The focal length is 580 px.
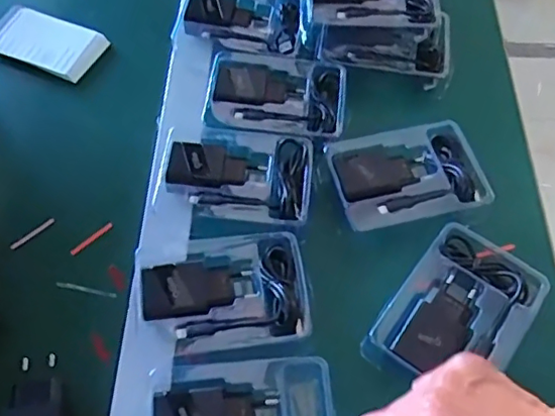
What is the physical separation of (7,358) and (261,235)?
20.2cm

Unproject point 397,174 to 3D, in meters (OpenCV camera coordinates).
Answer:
(0.098, -0.028, 0.477)

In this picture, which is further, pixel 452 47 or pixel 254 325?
pixel 452 47

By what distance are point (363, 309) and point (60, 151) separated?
0.306m

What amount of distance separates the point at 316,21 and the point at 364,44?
0.050 m

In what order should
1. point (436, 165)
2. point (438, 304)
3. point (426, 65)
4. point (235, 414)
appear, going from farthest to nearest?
1. point (426, 65)
2. point (436, 165)
3. point (438, 304)
4. point (235, 414)

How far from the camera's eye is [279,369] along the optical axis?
1.309 feet

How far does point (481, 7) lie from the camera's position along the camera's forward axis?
1.941 ft

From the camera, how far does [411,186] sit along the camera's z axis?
473 mm

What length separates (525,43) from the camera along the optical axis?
1.642 metres

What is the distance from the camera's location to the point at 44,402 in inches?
15.29

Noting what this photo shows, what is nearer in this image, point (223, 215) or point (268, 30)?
point (223, 215)

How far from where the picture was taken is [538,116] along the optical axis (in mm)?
1480

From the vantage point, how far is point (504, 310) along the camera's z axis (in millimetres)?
423

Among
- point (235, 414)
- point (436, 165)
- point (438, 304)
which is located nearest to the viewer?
point (235, 414)

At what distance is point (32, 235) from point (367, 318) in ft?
0.920

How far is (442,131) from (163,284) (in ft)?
0.881

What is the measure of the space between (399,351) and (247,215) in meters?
0.151

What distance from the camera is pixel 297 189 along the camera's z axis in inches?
18.91

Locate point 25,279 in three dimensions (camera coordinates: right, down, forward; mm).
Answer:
(-197, 56, 456)

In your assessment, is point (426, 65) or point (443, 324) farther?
point (426, 65)

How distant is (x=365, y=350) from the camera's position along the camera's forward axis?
422 mm

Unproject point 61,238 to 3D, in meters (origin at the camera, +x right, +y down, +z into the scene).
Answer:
(-0.179, 0.025, 0.481)
